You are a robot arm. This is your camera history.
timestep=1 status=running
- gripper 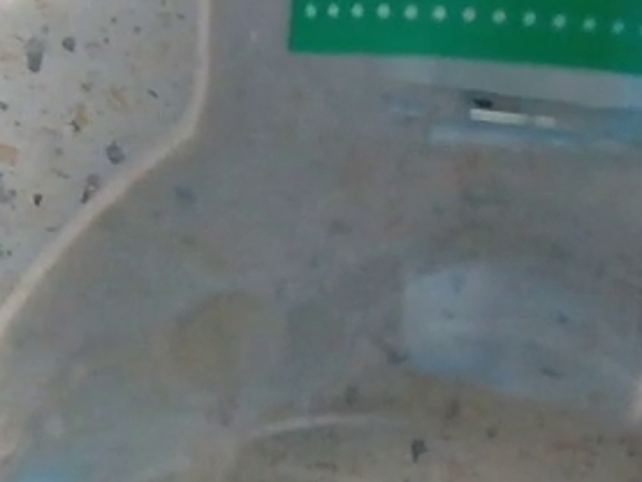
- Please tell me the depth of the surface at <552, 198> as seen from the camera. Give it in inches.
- 3.4 in
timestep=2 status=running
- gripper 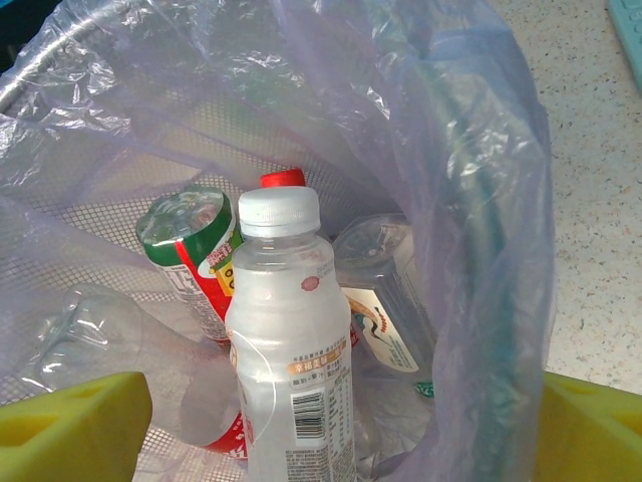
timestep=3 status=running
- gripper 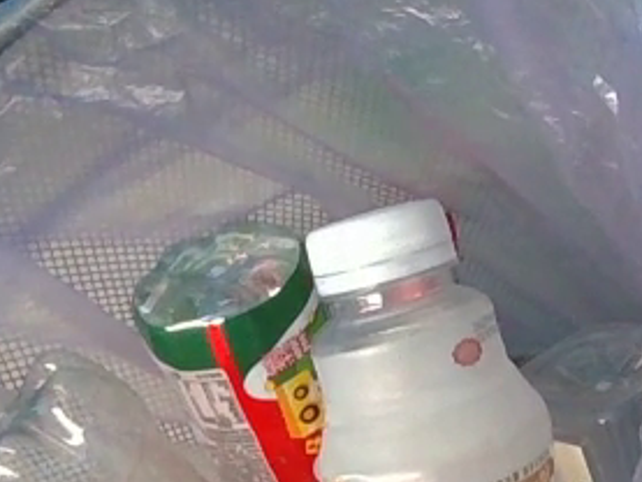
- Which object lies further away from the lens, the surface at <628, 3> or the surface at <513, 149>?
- the surface at <513, 149>
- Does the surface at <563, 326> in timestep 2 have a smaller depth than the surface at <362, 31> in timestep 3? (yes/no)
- no
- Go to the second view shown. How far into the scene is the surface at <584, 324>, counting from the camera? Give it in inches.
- 11.6 in
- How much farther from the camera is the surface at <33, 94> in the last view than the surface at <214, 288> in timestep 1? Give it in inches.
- 7.2 in
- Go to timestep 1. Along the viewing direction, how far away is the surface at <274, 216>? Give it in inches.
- 3.7 in
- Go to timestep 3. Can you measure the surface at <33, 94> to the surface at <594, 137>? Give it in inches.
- 6.6 in
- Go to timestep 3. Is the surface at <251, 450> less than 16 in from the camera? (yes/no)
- yes
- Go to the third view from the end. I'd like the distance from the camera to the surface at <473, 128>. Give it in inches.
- 3.5 in
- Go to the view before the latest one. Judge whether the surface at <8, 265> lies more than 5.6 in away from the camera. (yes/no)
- yes
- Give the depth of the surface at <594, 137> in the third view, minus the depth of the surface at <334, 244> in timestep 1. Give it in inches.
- 3.7 in
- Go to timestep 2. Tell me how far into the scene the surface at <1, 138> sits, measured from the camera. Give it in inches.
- 7.9 in
